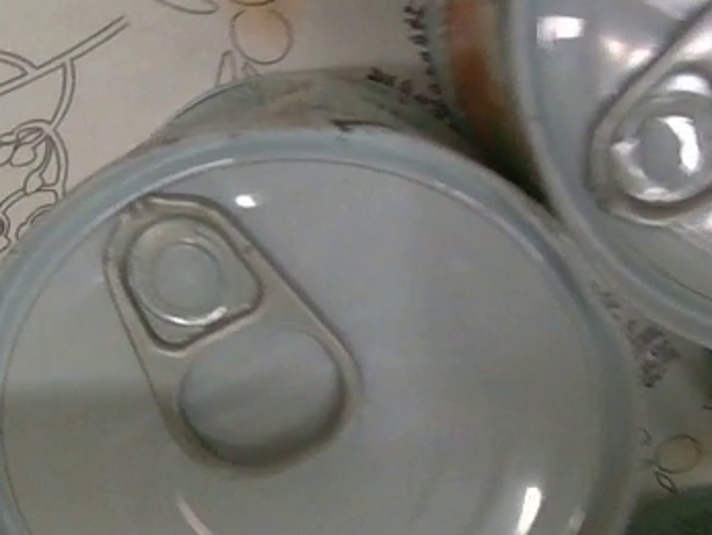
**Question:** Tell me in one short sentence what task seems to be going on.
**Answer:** The camera seems to be closing in on a can from above, perhaps to pick it up, though no action is visible.

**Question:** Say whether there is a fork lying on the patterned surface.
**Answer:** No, there is no fork in view.

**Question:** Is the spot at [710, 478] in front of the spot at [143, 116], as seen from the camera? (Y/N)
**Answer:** N

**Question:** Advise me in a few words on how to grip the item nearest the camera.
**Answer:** Grasp it firmly around its rim.

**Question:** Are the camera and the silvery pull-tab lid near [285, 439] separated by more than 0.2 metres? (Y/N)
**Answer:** N

